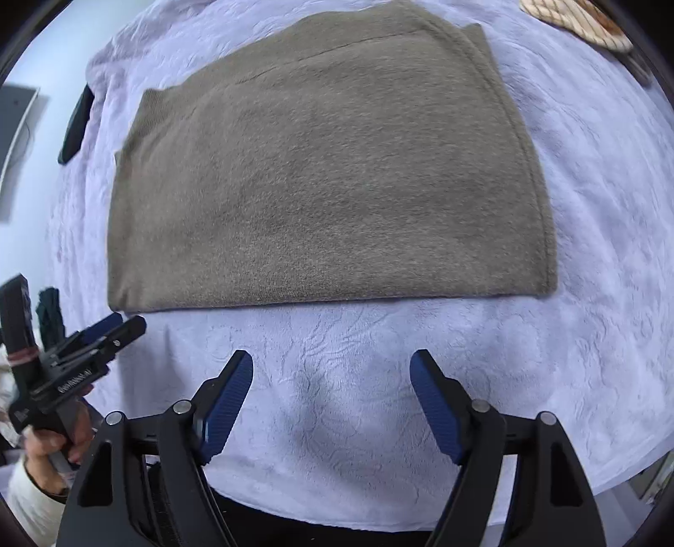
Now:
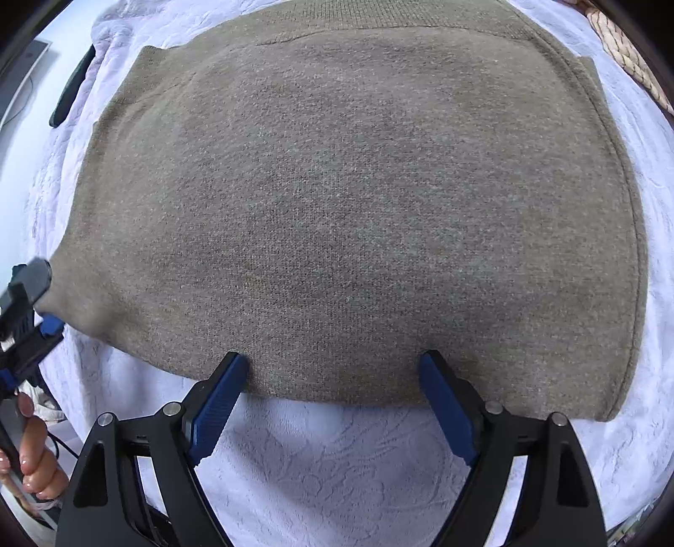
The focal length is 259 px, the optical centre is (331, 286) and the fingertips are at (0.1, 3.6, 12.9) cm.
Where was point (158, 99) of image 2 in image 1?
[170, 128]
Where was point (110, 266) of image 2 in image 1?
[150, 248]
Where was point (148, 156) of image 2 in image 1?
[172, 168]
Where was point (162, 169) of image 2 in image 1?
[184, 173]
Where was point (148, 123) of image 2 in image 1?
[166, 146]
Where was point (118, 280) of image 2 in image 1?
[156, 256]
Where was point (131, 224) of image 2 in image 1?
[164, 214]
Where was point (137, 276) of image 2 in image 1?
[171, 247]
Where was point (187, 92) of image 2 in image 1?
[193, 122]
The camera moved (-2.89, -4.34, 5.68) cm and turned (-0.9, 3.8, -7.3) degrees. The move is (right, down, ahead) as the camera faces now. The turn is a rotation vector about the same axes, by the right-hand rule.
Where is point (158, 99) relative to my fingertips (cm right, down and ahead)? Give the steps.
Same point in image 1: (170, 128)
Lens distortion: too large to triangulate
Depth ≈ 14.6 cm
Right of the camera ≈ -15.5 cm
Down from the camera ≈ -16.9 cm
Offset = (right, down, depth) - fingertips = (-15.5, -16.9, 14.6) - (0.1, 3.6, 12.9) = (-15.6, -20.5, 1.7) cm
Between the fingers? no
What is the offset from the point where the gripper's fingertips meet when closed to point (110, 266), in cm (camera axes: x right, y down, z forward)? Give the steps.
Same point in image 1: (150, 248)
Lens distortion: too large to triangulate
Depth ≈ 14.8 cm
Right of the camera ≈ -17.3 cm
Down from the camera ≈ -1.6 cm
Offset = (right, down, depth) - fingertips = (-17.3, -1.6, 14.8) - (0.1, 3.6, 12.9) = (-17.4, -5.2, 1.9) cm
Between the fingers? no
